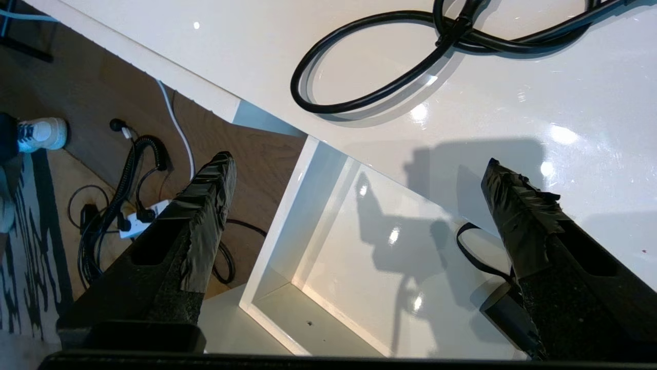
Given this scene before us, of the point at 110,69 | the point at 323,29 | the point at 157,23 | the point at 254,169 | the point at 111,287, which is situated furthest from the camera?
the point at 110,69

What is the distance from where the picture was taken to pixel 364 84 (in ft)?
0.60

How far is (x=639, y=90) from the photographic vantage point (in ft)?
0.43

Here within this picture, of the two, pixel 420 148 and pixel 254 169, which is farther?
pixel 254 169

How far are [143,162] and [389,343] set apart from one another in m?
0.88

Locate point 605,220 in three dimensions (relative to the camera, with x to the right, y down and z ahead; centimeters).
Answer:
(11.5, 1.4, 13.9)

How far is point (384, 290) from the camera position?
312 millimetres

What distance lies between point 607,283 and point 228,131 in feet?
2.58

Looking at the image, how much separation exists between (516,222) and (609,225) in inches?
2.73

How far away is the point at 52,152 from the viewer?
1192mm

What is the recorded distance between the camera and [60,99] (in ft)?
3.73

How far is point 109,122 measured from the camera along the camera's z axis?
997mm

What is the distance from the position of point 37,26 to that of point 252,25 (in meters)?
1.47

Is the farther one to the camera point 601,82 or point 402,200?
point 402,200

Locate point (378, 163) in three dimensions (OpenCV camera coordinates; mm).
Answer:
(26, -13, 184)

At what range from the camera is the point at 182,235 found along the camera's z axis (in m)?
0.08

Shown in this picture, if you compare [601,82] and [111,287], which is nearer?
[111,287]

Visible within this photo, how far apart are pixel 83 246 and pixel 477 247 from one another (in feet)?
4.13

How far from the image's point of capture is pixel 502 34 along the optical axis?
15.4cm

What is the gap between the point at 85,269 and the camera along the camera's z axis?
1117 millimetres

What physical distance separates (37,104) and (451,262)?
1.56 meters

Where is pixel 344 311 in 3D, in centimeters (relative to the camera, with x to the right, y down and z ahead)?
(1.3, 12.5, 33.2)

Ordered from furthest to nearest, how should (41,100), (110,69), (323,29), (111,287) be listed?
1. (41,100)
2. (110,69)
3. (323,29)
4. (111,287)
